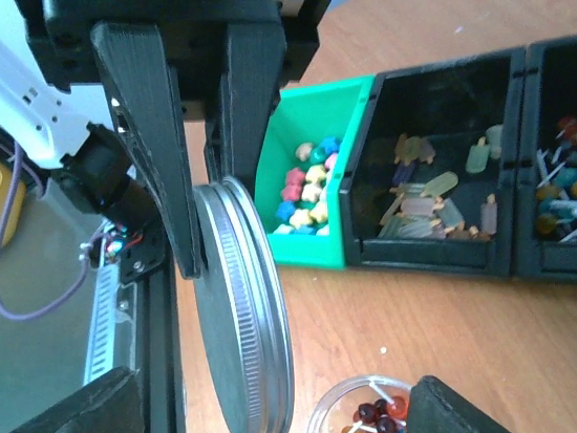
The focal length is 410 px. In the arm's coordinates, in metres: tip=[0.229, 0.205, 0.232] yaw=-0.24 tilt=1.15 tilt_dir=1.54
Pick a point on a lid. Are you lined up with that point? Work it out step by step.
Lid: at (238, 293)
Going straight down, the gripper lands at: (287, 402)
Gap right in the image: about -0.004 m
Gap up in the image: about 0.021 m
Image right, in the arm's axes = (cos(yaw), sin(yaw)) = (cos(-0.24), sin(-0.24)) = (0.971, -0.238)
Image up, in the arm's axes = (-sin(yaw), cos(yaw)) = (0.238, 0.971)
Move = gap right * image right + gap up * image up = -0.004 * (0.971, -0.238) + 0.021 * (0.238, 0.971) = (0.001, 0.021) m
Goal = tip + move = (0.229, 0.205) + (0.001, 0.021) = (0.230, 0.226) m
Distance to move = sqrt(0.001^2 + 0.021^2) = 0.021 m
Lined up (within 0.02 m)? 0.021 >= 0.02, so no
